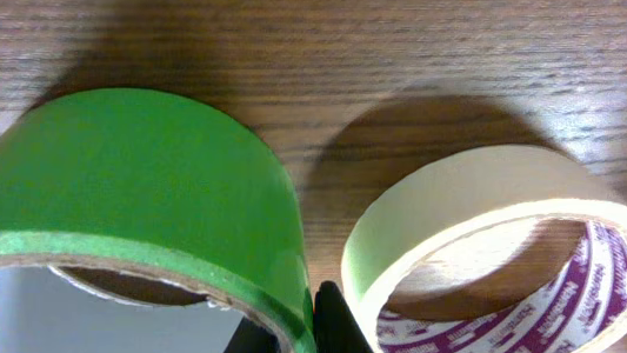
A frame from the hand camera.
The range from the camera to the surface at (581,208) is 0.090 meters.
The surface at (292,258) is at a depth of 0.085 meters.
The estimated depth of the surface at (451,234) from the camera is 0.092 meters.
